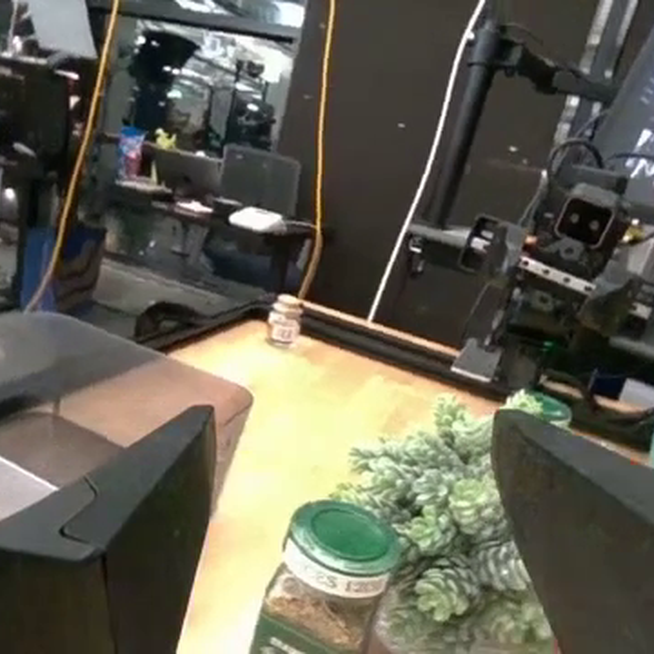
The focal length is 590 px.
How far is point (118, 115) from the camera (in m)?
3.822
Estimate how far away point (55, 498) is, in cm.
7.0
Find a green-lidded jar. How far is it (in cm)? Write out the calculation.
Pixel: (340, 553)
Endpoints: (277, 570), (379, 605)
Apparent span = sqrt((379 - 277)^2 + (605 - 570)^2) = 108 px
Real span: about 4.1 cm
Distance = focal length * real span / apparent span = 590 * 4.1 / 108 = 22.4 cm
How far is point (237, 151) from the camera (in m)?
3.187
